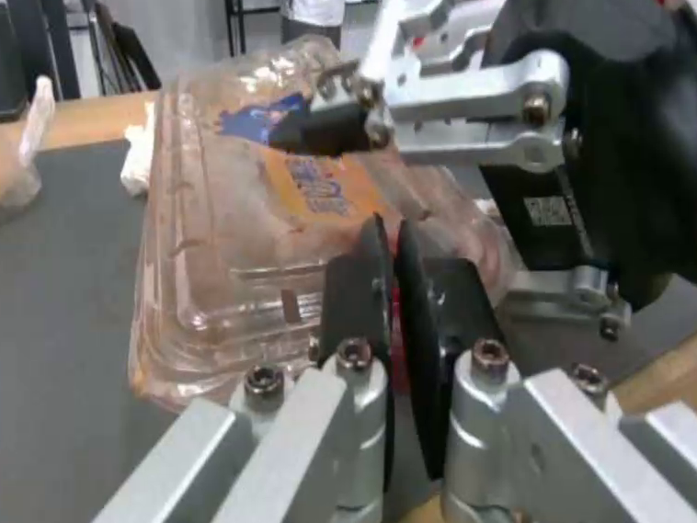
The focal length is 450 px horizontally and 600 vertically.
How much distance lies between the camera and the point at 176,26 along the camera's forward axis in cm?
257.9

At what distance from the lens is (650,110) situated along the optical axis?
0.087 metres

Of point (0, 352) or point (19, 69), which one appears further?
point (19, 69)

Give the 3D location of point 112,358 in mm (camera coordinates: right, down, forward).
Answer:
(-80, 25, 151)

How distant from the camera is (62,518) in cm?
10.5

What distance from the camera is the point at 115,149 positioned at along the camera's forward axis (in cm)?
36.2

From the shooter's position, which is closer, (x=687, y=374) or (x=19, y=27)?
(x=687, y=374)

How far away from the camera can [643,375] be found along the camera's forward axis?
0.134 metres

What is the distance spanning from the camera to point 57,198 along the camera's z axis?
10.74 inches

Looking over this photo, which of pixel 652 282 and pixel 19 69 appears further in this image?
pixel 19 69

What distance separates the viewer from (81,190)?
284mm

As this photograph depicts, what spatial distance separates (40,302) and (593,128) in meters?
0.198

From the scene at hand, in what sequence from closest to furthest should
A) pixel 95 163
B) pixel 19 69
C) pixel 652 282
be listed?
pixel 652 282 → pixel 95 163 → pixel 19 69

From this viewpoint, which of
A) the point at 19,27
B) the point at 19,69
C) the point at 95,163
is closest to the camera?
the point at 95,163

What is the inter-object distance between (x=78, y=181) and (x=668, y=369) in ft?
1.079

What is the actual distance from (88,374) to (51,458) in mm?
29

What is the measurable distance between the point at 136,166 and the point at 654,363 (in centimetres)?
26.0

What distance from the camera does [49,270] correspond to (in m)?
0.201

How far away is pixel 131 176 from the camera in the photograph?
0.852 feet

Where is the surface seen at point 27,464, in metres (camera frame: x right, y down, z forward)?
(-0.084, 0.040, 0.117)

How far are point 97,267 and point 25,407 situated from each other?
7.7 cm

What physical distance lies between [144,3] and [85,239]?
269.4 cm

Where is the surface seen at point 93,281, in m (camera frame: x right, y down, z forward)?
(-0.110, 0.006, 0.192)
